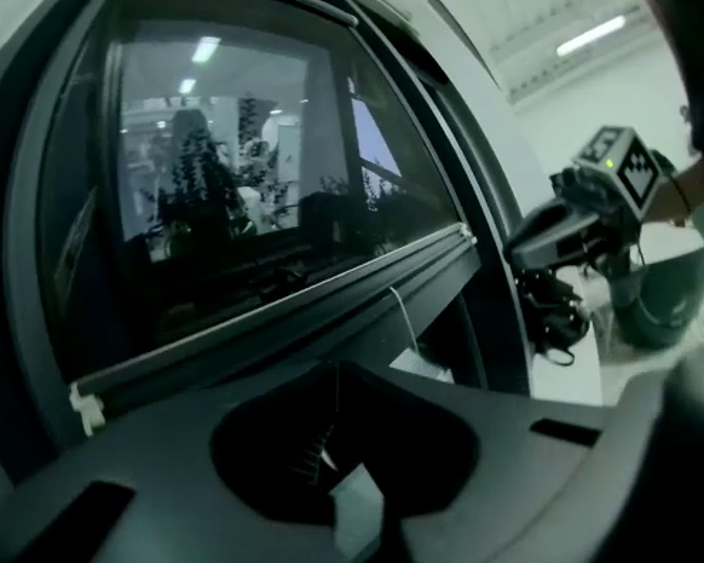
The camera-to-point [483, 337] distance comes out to 59 cm.
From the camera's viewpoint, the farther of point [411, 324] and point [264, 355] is point [411, 324].
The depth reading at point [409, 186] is 39 cm.
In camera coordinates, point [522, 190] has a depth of 94 cm.
